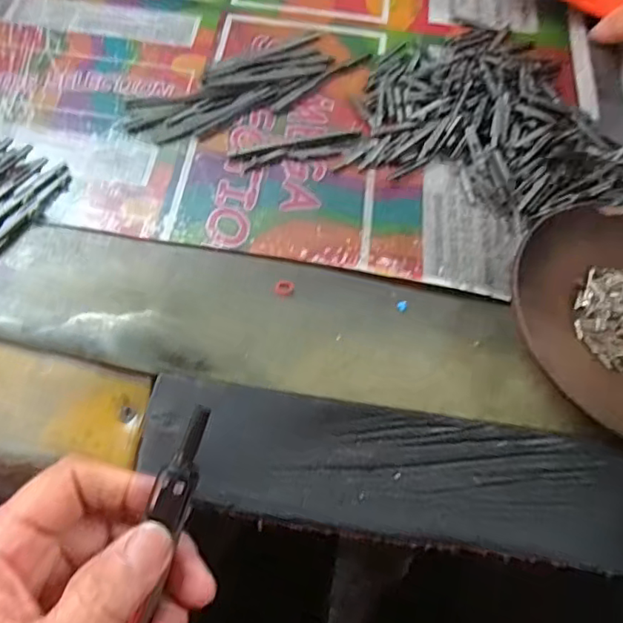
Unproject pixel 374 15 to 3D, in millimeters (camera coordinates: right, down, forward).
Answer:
(43, -203, 368)

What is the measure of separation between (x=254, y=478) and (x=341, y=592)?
66.5cm

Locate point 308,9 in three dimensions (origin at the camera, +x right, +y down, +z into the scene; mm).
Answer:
(-2, -208, 364)

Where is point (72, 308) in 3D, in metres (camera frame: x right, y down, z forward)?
(-0.117, -0.002, 0.262)

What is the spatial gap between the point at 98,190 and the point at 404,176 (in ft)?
0.56

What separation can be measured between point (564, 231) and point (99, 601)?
10.07 inches

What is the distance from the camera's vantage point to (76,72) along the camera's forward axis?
1.060 ft

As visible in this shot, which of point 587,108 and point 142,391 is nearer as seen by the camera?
point 142,391

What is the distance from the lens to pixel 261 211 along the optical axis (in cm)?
30.0

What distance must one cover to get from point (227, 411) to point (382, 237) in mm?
122

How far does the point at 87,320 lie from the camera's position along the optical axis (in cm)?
25.9

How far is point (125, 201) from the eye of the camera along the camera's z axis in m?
0.29

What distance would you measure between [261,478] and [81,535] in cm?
7.4

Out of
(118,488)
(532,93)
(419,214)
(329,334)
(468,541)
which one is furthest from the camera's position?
(532,93)

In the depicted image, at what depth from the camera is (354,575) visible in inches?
32.85

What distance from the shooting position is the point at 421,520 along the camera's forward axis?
0.817ft

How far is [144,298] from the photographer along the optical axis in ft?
0.89

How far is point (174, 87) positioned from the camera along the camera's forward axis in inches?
12.86

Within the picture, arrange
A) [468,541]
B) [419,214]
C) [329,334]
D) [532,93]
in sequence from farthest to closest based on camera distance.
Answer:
[532,93]
[419,214]
[329,334]
[468,541]

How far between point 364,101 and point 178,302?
0.17 metres

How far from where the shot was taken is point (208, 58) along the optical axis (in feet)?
1.11

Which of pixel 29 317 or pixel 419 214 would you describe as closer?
pixel 29 317
